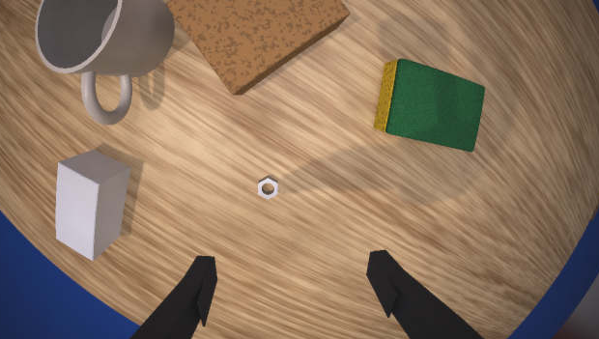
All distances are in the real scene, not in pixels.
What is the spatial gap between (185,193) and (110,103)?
10.8 cm

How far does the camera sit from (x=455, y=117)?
19.1 centimetres

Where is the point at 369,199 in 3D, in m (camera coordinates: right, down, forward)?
(0.063, 0.027, 0.239)

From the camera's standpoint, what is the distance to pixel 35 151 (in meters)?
0.199

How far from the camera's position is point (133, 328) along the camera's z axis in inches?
51.76

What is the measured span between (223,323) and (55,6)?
339 mm

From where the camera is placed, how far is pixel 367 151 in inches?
8.92

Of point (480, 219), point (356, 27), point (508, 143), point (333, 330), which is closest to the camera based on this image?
point (356, 27)

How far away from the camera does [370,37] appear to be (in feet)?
0.660

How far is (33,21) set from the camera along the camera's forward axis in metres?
0.160

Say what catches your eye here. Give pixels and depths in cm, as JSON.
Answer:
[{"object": "nut", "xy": [264, 191], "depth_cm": 22.5}, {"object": "mug", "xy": [88, 21], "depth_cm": 15.0}, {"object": "sponge", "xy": [429, 105], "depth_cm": 18.7}, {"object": "box", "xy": [257, 11], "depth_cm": 14.8}]

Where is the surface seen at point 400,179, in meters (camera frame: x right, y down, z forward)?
(0.091, 0.010, 0.236)

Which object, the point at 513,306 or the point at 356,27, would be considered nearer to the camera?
the point at 356,27

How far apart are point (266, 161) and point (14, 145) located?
1.009 feet

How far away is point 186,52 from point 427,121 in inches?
7.75

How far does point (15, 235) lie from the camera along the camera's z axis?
43.10 inches

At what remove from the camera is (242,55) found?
0.510ft

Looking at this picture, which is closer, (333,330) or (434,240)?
(434,240)
